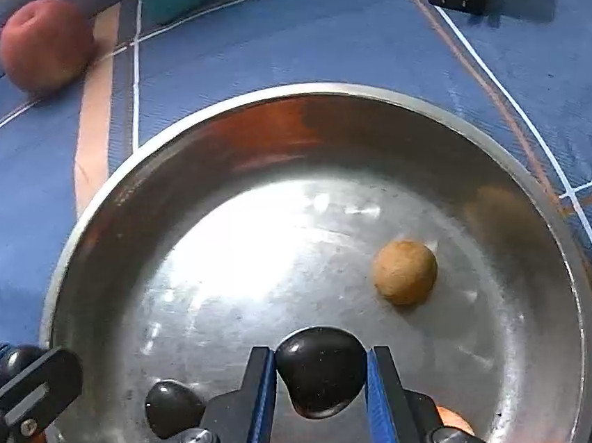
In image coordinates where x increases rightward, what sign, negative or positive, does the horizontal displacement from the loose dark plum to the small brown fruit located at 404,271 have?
positive
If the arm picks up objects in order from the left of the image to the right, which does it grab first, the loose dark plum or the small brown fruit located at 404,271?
the loose dark plum
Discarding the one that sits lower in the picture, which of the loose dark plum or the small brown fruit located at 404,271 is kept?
the small brown fruit
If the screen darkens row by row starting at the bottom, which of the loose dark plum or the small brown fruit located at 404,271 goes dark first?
the loose dark plum
